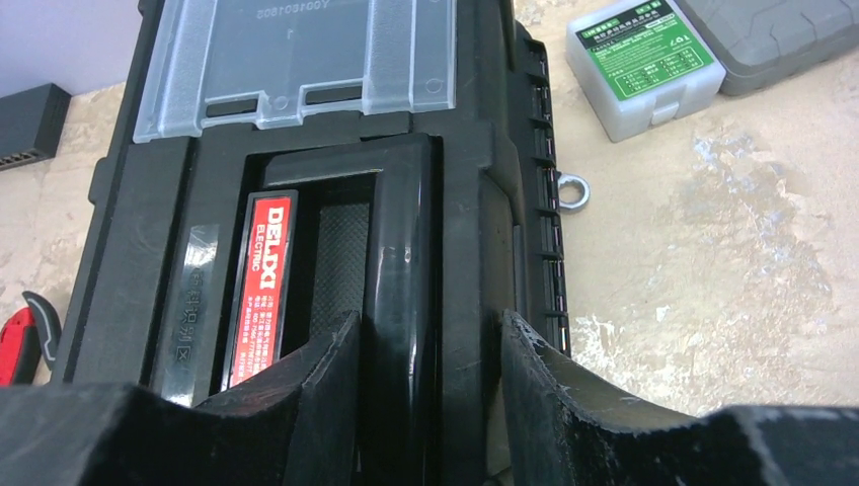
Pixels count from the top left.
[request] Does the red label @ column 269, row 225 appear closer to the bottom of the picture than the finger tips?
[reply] No.
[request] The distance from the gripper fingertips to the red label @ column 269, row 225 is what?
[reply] Around 7.2 cm.
